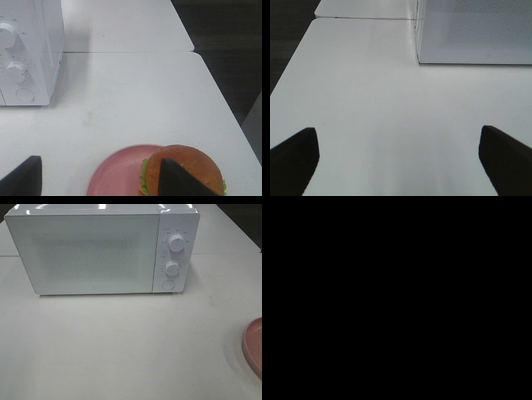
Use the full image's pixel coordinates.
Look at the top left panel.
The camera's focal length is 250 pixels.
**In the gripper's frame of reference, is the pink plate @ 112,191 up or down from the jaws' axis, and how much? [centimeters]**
19.7 cm down

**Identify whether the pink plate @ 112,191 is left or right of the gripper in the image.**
right

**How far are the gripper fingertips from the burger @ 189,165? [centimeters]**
23.4 cm

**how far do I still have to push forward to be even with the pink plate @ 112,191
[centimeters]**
22.9 cm

